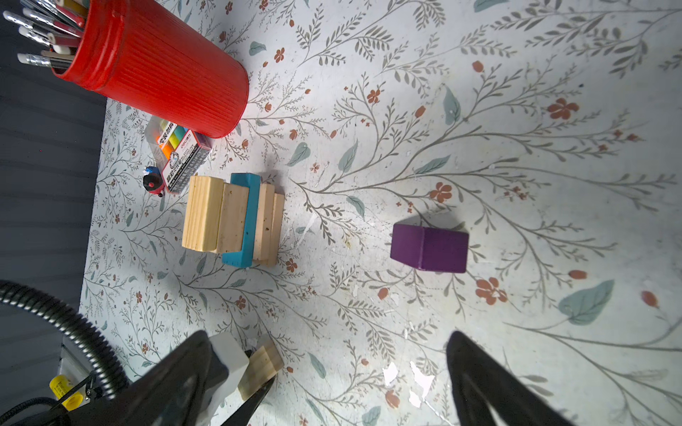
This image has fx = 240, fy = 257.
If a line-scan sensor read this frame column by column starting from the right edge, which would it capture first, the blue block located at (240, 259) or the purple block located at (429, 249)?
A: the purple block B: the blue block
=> A: the purple block
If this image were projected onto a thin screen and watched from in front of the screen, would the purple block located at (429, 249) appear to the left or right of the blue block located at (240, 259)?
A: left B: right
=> B: right
